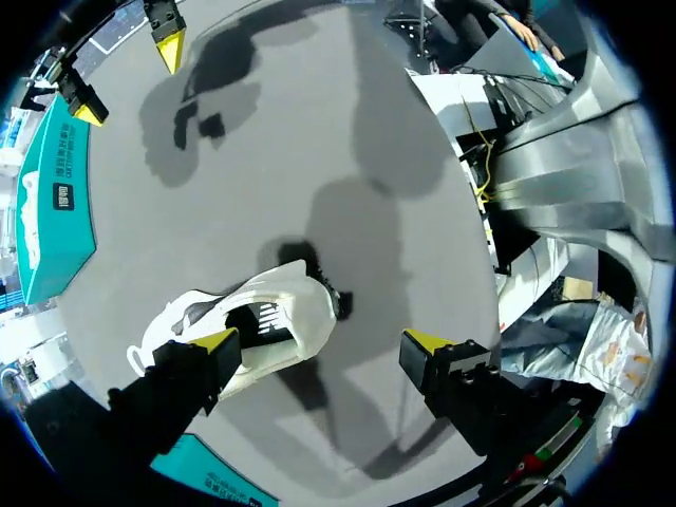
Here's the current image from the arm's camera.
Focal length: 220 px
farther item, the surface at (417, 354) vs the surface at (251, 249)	the surface at (251, 249)
